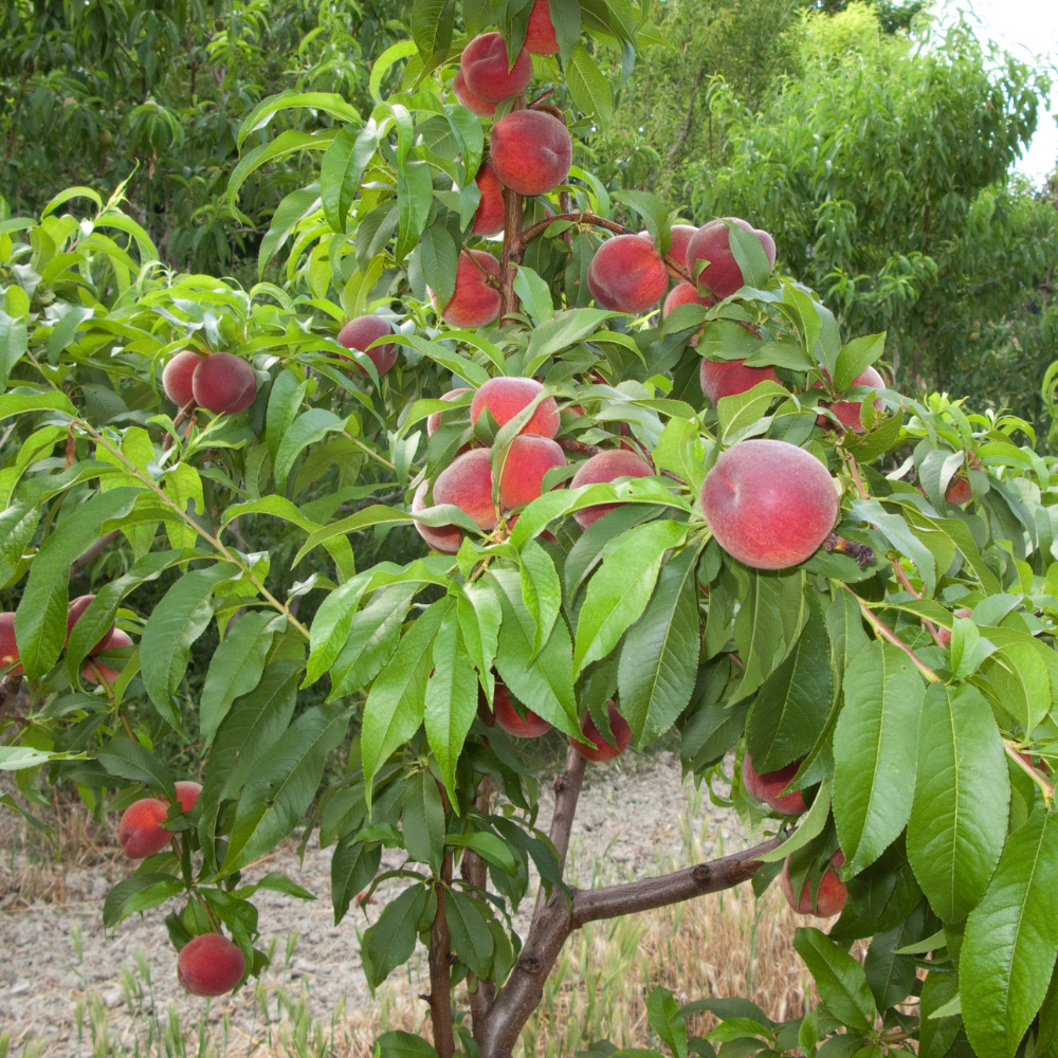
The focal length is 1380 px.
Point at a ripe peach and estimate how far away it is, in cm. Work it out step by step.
Position in the image: (769, 503)
Endpoints: (708, 473), (828, 532)
Size in the image = sqrt((828 - 708)**2 + (532 - 473)**2) = 134 px
True size ~ 7.6 cm
Depth = focal length * true size / size in the image = 1380 * 7.6 / 134 = 78.3 cm
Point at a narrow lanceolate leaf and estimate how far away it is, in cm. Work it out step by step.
Position in the image: (956, 800)
Endpoints: (954, 920), (961, 686)
Size in the image = sqrt((961 - 954)**2 + (920 - 686)**2) = 234 px
True size ~ 11.6 cm
Depth = focal length * true size / size in the image = 1380 * 11.6 / 234 = 68.4 cm
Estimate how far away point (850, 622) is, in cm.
77.0
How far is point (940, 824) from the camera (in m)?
0.68
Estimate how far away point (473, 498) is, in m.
0.92
